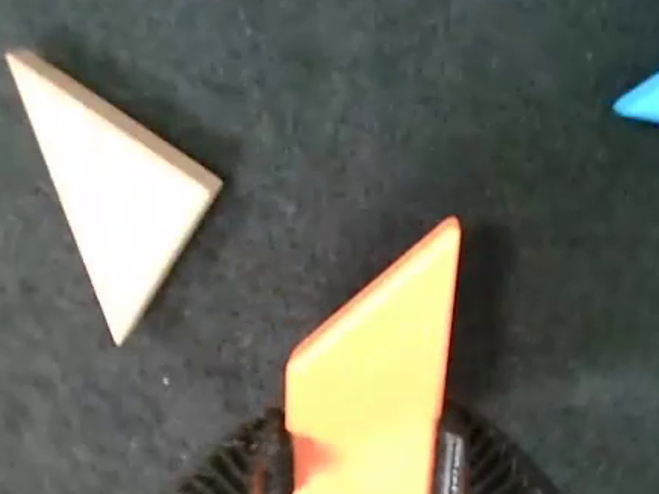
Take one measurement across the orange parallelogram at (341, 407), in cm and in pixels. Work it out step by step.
Actual size ≈ 2.8 cm
Opposite edges: (286, 402), (439, 418)
Apparent size = √((439 - 286)² + (418 - 402)²) = 154 px
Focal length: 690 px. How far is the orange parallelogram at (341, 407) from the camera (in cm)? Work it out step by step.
Depth = focal length · actual size / apparent size = 690 · 2.8 / 154 = 12.5 cm
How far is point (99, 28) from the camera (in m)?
0.11
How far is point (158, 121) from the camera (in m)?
0.12
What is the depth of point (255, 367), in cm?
13.7
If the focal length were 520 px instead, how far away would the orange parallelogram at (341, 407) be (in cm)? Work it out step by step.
Depth = focal length · actual size / apparent size = 520 · 2.8 / 154 = 9.5 cm
